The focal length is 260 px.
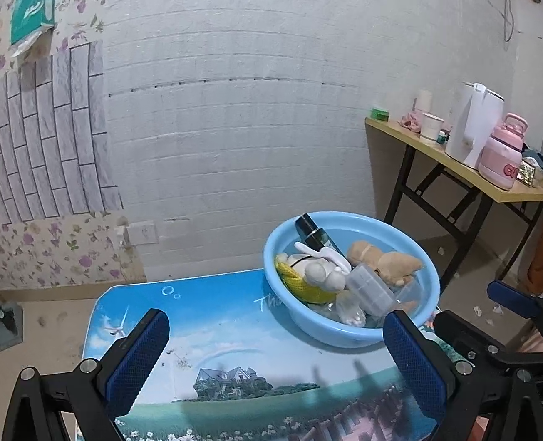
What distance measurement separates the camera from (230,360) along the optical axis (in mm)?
291

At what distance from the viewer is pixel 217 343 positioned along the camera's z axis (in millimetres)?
312

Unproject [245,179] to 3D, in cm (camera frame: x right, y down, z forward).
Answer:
(-9.1, -14.2, 87.6)

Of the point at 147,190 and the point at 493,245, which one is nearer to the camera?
the point at 147,190

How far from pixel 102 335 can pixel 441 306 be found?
4.364 feet

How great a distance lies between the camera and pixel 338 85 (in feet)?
2.502

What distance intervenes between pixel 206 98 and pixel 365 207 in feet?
2.599

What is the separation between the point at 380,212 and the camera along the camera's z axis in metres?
1.128

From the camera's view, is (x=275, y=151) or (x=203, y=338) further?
(x=275, y=151)

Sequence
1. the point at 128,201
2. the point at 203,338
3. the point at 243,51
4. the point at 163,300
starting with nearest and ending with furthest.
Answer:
1. the point at 203,338
2. the point at 163,300
3. the point at 243,51
4. the point at 128,201

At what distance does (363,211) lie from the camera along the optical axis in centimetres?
109.8

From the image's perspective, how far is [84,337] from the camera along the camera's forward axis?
0.777 metres

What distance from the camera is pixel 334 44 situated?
674 mm

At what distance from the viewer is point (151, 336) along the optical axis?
0.087 metres

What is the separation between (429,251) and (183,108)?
1468 millimetres

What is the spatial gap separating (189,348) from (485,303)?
4.937 feet

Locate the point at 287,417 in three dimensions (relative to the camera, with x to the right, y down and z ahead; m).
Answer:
(0.018, 0.222, 0.226)

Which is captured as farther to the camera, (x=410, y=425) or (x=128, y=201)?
(x=128, y=201)

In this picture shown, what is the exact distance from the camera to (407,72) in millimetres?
773

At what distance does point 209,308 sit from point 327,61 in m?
0.790

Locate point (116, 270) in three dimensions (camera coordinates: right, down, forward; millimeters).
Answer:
(-658, 200, 923)

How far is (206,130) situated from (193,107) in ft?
0.288

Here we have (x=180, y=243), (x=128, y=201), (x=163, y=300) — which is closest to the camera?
(x=163, y=300)
